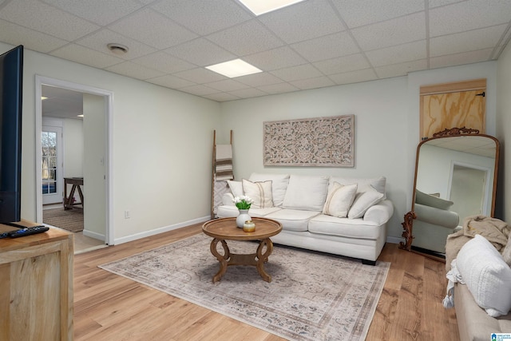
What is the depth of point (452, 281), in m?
1.904
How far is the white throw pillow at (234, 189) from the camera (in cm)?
449.6
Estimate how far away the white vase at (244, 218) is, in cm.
286.9
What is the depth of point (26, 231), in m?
1.291
